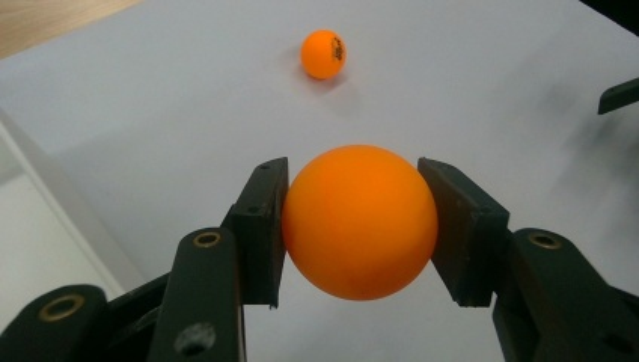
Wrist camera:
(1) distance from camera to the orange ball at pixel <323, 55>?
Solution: 10.7 inches from the camera.
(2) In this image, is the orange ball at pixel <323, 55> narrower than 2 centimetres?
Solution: no
